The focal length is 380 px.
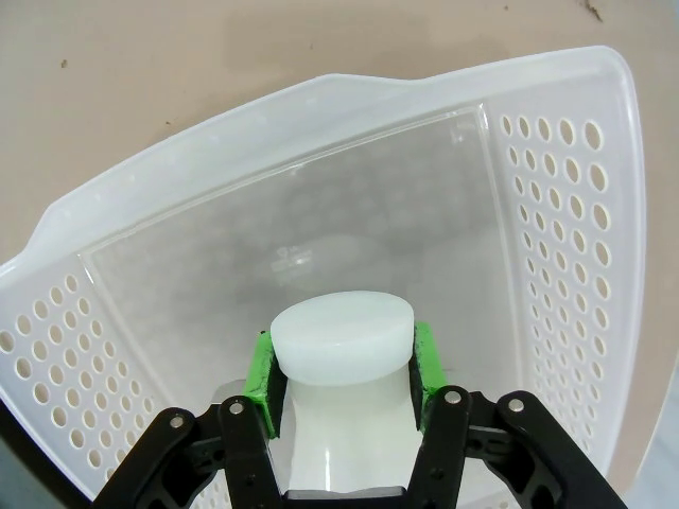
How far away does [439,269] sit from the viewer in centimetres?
16.6

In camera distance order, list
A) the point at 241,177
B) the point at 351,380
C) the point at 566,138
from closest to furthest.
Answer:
the point at 566,138
the point at 351,380
the point at 241,177

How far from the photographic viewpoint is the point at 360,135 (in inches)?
5.57

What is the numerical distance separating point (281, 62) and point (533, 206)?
110 mm

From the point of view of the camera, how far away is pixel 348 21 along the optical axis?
12.5cm

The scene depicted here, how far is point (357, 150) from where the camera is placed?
144mm

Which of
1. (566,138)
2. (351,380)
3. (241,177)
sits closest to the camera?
(566,138)

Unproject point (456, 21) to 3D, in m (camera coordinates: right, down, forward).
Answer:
(0.046, -0.095, 0.126)

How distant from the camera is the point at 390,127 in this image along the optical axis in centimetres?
14.1

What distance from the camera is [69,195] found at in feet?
0.45

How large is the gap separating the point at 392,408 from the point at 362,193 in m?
0.08

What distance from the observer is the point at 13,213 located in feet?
0.46

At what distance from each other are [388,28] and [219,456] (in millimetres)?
156

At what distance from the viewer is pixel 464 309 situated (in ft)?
0.57

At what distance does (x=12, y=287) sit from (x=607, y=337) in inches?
8.44

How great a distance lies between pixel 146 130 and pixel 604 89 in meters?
0.15

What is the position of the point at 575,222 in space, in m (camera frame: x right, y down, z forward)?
(0.076, -0.013, 0.109)

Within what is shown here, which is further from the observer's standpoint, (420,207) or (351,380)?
(420,207)

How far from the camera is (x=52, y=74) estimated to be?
0.12m

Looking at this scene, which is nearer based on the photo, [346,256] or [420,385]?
[420,385]

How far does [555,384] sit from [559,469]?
104mm

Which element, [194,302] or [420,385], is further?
[194,302]

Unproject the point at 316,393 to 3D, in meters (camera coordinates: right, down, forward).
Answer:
(-0.008, 0.044, 0.124)
